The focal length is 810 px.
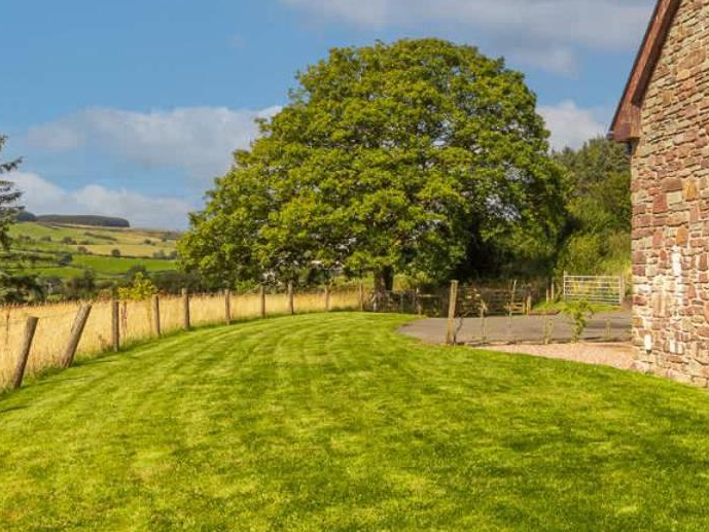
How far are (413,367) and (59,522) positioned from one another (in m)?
8.19

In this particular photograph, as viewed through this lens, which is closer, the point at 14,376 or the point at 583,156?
the point at 14,376

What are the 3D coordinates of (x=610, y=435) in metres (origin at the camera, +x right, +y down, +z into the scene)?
(2.66, 1.76, 8.02)

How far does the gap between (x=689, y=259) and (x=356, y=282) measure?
27272mm

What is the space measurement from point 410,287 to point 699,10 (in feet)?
91.1

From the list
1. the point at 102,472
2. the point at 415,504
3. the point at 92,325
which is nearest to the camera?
the point at 415,504

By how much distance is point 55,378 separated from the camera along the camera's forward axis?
15550mm

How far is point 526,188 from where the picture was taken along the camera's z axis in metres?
35.3

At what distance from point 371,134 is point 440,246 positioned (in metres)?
5.74

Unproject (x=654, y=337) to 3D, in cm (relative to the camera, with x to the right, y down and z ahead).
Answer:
(497, 119, 1263)

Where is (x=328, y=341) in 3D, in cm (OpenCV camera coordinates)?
(-41, 176, 1995)

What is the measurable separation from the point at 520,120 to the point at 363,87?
275 inches

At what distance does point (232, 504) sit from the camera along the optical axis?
682 centimetres

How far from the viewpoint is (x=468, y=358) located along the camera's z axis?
51.4 ft

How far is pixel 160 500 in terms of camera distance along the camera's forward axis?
7158mm

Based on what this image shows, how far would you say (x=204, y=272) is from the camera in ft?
126

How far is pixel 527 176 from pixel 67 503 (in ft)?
99.7

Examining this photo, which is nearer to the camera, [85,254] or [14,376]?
[14,376]

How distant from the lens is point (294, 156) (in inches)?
1416

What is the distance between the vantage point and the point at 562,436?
26.6ft

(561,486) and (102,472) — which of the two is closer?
(561,486)

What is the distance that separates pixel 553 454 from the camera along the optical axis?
24.3 feet

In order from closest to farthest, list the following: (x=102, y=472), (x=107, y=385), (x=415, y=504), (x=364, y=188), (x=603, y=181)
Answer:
(x=415, y=504) → (x=102, y=472) → (x=107, y=385) → (x=364, y=188) → (x=603, y=181)
